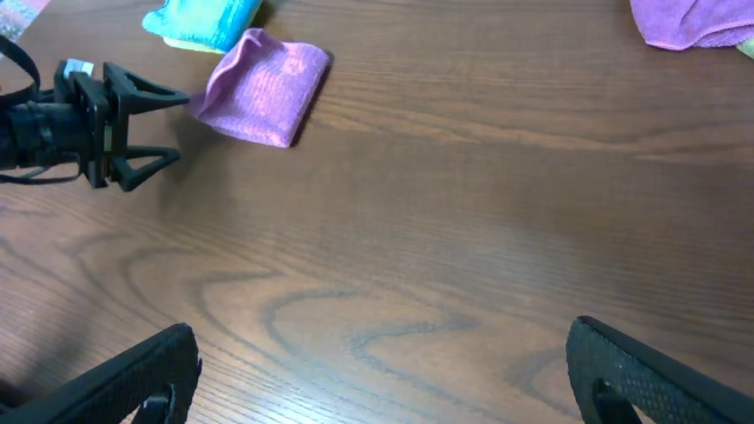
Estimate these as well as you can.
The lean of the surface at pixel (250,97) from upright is 72°.
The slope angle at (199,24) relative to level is 6°.
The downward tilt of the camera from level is 61°.
